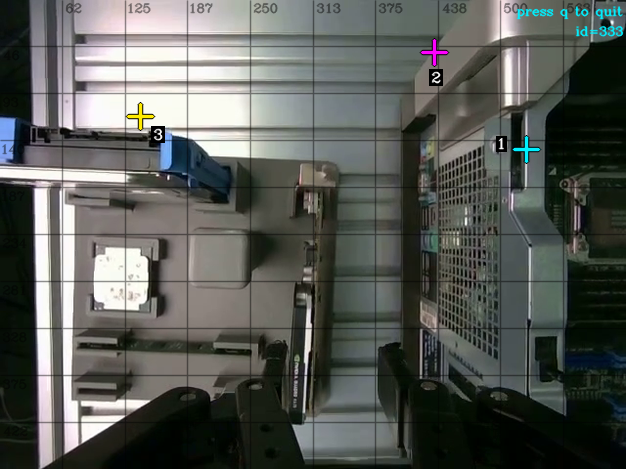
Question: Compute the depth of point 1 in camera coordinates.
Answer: 0.177 m

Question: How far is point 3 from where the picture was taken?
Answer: 0.326 m

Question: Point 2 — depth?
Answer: 0.234 m

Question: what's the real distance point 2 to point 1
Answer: 0.095 m

